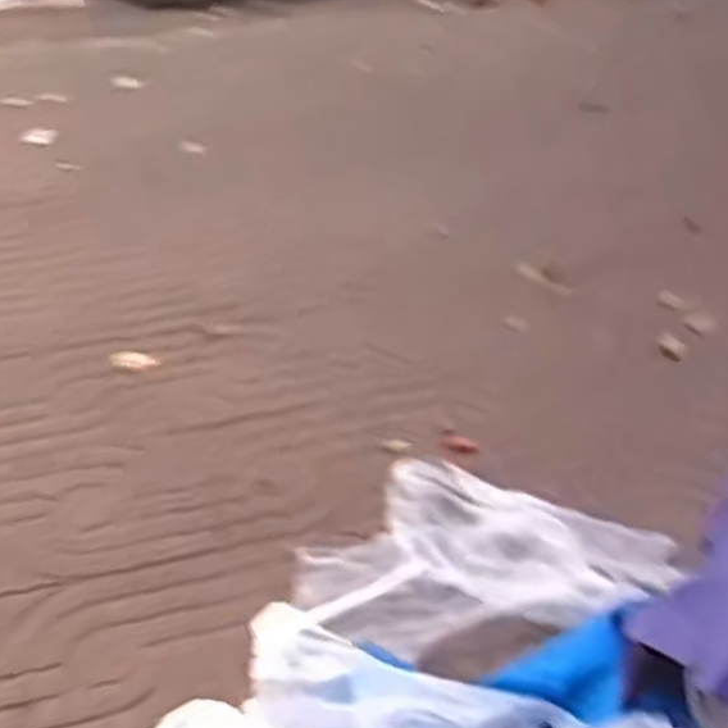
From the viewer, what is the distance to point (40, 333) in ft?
5.626

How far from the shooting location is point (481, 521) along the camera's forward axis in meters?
1.260

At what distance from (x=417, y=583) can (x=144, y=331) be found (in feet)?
2.262

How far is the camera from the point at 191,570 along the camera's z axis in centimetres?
128.2

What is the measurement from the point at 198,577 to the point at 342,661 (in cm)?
30.3

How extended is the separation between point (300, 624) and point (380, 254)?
1005 millimetres

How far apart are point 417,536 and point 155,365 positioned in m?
0.524

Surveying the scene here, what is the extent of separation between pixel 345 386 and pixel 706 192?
0.808 m

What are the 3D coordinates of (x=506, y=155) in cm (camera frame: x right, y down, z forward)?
(33.0, -46.9, 228.1)

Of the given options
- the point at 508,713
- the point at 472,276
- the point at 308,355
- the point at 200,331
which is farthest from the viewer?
the point at 472,276

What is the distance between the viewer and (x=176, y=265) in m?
2.040

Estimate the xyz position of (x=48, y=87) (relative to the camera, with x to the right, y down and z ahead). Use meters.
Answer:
(-0.800, -0.700, 2.697)

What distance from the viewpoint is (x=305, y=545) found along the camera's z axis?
1277 millimetres

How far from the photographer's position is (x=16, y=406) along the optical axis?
5.222ft

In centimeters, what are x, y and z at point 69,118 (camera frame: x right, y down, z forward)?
(-70.4, -58.8, 254.0)

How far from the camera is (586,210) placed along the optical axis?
215.9 cm

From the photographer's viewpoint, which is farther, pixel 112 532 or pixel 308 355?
pixel 308 355

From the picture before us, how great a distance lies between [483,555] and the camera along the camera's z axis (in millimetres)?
1259

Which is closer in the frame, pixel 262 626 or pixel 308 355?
pixel 262 626

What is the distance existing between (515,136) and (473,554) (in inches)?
49.25

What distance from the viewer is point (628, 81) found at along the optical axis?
76.07 inches

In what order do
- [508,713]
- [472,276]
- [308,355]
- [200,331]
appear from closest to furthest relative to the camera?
[508,713] → [308,355] → [200,331] → [472,276]

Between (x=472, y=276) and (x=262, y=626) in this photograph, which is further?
(x=472, y=276)
